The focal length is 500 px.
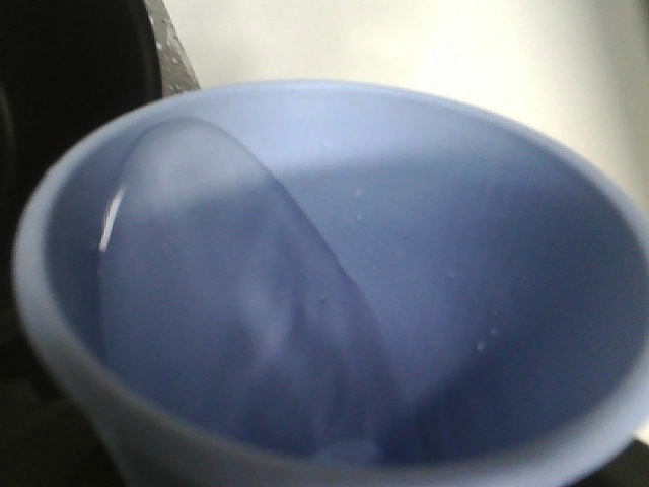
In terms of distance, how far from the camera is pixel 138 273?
8.9cm

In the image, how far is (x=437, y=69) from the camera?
1.015 feet

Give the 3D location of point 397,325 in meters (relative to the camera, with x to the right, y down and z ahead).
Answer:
(0.017, 0.022, 0.115)

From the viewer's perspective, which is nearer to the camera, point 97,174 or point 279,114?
point 97,174

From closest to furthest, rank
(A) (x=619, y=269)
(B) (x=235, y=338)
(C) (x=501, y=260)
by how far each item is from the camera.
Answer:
(A) (x=619, y=269), (C) (x=501, y=260), (B) (x=235, y=338)

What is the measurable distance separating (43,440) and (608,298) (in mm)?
74

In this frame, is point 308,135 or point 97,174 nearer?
point 97,174

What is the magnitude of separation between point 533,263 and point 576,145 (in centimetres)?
24.1

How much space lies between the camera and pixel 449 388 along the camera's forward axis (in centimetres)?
10.3

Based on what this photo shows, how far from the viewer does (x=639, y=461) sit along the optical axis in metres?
0.056

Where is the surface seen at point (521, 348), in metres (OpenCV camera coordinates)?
(0.034, 0.020, 0.085)

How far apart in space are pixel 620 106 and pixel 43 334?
0.302m

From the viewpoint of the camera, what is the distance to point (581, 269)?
7.4 centimetres

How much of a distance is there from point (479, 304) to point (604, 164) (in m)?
0.237

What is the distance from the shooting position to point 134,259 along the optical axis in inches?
3.45

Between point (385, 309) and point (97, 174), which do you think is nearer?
point (97, 174)

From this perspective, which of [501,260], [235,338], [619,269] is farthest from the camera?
[235,338]

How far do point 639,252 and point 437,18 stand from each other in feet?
0.889

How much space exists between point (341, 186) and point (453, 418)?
52mm

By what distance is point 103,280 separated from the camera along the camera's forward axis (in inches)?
3.18

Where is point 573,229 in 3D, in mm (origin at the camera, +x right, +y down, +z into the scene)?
(38, 0, 76)

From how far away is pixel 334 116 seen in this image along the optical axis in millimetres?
102

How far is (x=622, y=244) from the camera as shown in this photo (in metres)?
0.066
